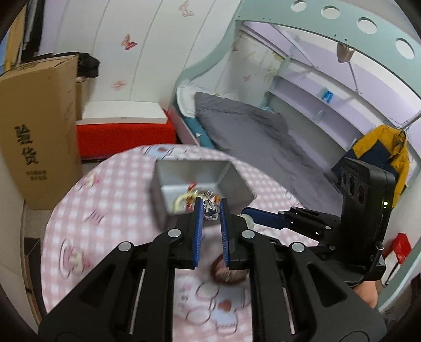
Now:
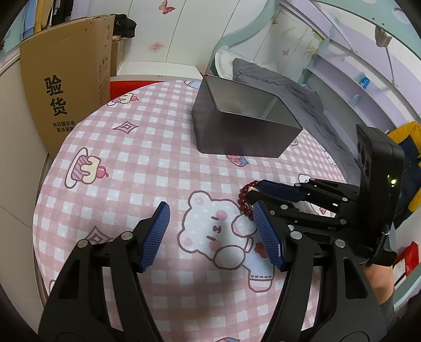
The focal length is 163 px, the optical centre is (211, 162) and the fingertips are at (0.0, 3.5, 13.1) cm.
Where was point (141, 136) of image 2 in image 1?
[110, 226]
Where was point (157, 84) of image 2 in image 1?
[116, 156]
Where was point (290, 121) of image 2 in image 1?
[241, 189]
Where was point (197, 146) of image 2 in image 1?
[159, 230]
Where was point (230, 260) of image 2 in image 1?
[199, 317]
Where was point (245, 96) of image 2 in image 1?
[197, 169]
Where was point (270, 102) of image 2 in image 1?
[223, 169]
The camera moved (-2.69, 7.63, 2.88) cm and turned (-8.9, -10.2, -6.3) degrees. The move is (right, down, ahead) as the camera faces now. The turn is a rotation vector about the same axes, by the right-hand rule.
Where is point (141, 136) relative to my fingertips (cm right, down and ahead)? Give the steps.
Same point in image 1: (110, 226)
Lens distortion: too large to triangulate
Estimated depth ≈ 18.8 cm
Right of the camera ≈ -8.7 cm
Down from the camera ≈ -3.2 cm
Offset = (right, down, depth) - fingertips = (-8.7, -3.2, 18.8) - (0.0, 3.5, 13.1) = (-8.7, -6.7, 5.7) cm
Between the fingers? no
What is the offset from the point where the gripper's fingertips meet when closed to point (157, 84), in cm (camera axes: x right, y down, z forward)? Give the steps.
Same point in image 1: (116, 156)
Lens distortion: too large to triangulate
Estimated depth ≈ 27.5 cm
Right of the camera ≈ -10.4 cm
Down from the camera ≈ -14.9 cm
Offset = (right, down, depth) - fingertips = (-10.4, -14.9, 27.5) - (0.0, 3.5, 13.1) = (-10.4, -18.4, 14.4) cm
Between the fingers? no
